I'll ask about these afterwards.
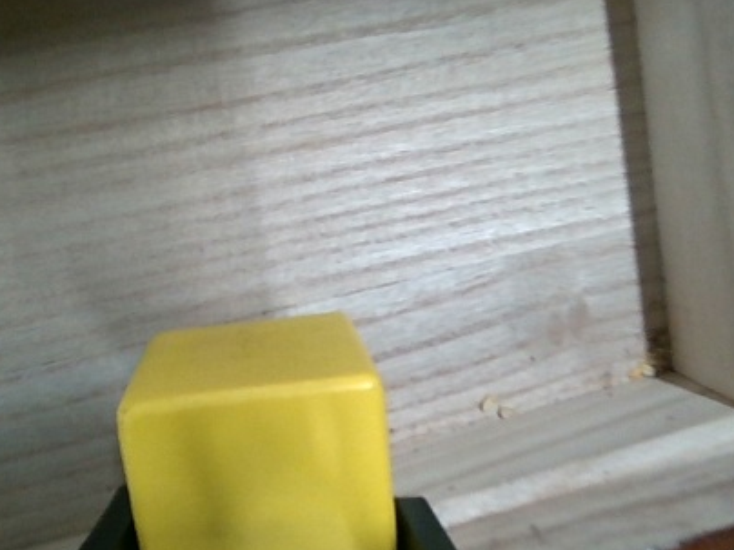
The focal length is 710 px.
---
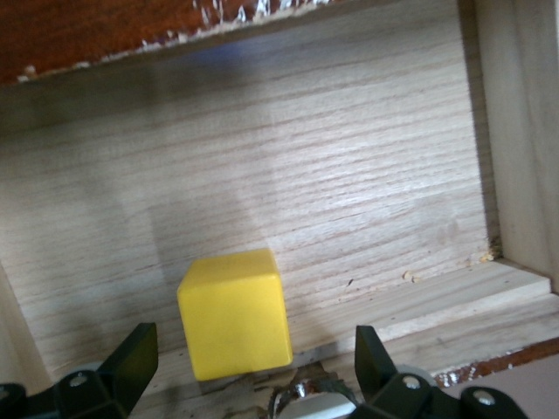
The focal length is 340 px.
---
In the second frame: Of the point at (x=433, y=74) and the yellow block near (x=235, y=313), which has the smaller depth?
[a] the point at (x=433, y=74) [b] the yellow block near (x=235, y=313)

b

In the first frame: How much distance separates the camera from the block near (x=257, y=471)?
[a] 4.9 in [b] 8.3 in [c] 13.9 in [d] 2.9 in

a

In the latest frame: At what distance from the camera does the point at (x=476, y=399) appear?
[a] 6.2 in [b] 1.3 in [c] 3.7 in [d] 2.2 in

c

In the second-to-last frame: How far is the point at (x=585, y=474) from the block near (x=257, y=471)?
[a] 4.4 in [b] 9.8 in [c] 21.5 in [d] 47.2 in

a

